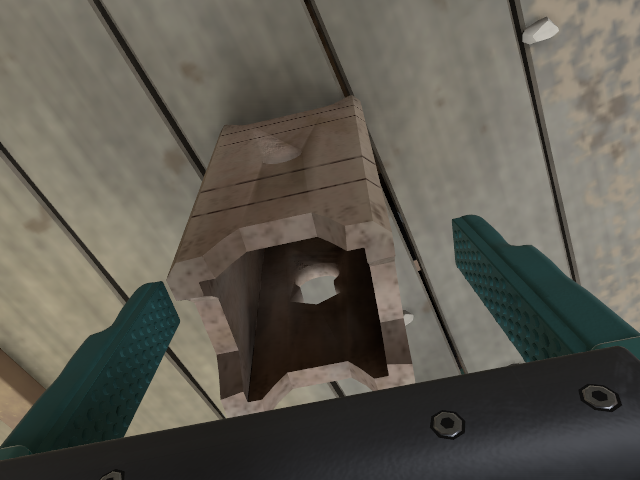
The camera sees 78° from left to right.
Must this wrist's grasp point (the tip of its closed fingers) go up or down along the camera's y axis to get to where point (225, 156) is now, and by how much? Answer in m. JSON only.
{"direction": "up", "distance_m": 0.053}

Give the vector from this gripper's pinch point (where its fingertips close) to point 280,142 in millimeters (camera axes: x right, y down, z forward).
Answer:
(-15, -60, 39)

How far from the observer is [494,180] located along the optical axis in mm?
278

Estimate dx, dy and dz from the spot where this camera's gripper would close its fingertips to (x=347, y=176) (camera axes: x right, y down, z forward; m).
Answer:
(0.014, -0.034, -0.017)

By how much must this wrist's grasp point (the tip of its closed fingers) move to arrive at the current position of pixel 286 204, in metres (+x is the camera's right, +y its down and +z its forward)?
(-0.007, -0.024, -0.026)

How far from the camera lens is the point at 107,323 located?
1.048ft

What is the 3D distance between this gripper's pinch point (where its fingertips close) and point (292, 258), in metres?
0.095

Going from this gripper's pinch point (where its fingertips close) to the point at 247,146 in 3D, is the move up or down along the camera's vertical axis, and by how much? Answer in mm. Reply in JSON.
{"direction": "up", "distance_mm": 59}

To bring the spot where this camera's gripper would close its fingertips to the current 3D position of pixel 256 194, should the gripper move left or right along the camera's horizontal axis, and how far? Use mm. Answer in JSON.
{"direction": "left", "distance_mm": 18}

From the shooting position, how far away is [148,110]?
0.252 metres

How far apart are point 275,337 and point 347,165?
77mm

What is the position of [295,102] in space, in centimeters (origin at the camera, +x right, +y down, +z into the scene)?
(-1.6, -8.8, 25.2)

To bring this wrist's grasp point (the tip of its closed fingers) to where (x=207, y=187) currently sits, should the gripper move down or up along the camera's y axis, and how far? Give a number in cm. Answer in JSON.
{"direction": "up", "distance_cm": 3.3}

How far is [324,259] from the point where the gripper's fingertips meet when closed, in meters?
0.081

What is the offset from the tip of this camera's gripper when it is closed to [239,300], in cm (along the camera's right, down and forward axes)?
(-2.8, 1.2, 0.6)

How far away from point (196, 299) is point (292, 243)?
0.493ft

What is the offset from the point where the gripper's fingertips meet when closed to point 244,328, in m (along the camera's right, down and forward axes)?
(-0.026, 0.022, 0.003)

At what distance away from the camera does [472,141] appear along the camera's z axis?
266mm

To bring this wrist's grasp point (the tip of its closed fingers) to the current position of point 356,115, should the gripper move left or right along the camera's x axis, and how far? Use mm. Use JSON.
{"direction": "right", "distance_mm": 23}

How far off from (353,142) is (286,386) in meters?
0.101
